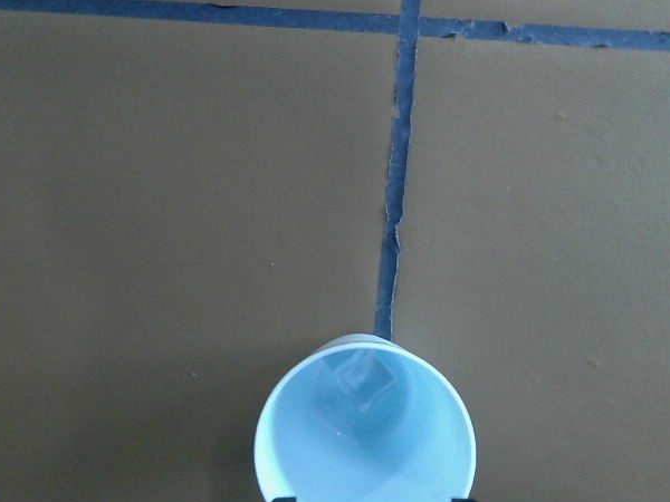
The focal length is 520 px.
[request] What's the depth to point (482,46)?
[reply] 10.3 inches
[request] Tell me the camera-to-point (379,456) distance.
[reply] 9.5 inches
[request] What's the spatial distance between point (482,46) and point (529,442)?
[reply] 8.0 inches
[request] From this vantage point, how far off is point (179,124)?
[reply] 10.4 inches
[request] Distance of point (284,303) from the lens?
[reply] 10.4 inches
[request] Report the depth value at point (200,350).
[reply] 10.5 inches
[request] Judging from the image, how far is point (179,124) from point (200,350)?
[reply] 4.6 inches
